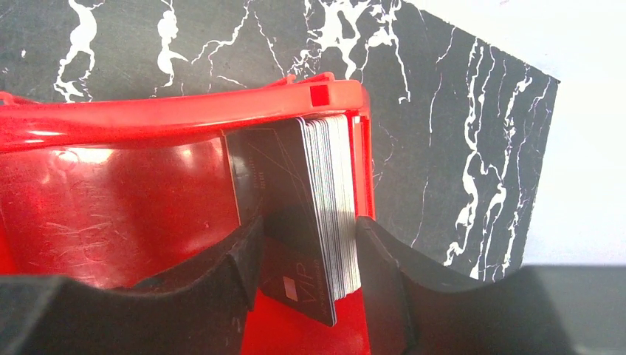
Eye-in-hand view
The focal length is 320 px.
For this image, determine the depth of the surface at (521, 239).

12.5 in

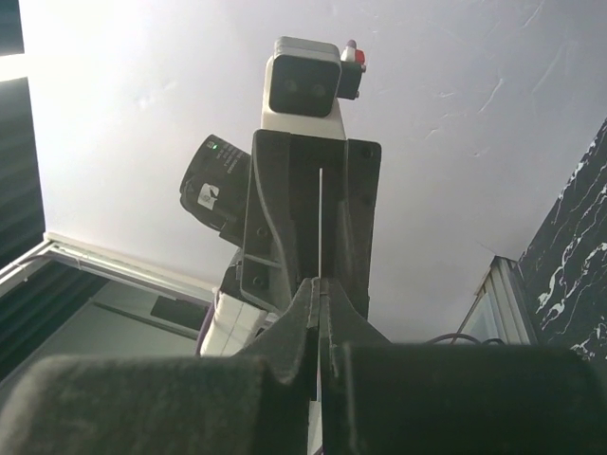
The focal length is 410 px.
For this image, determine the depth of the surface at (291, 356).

3.0 in

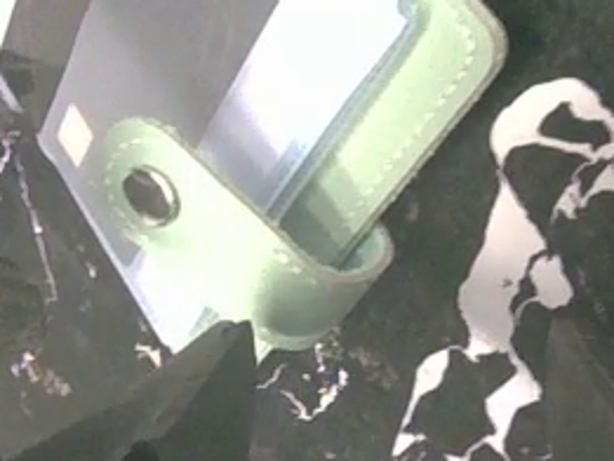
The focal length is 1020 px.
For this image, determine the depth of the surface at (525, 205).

5.8 in

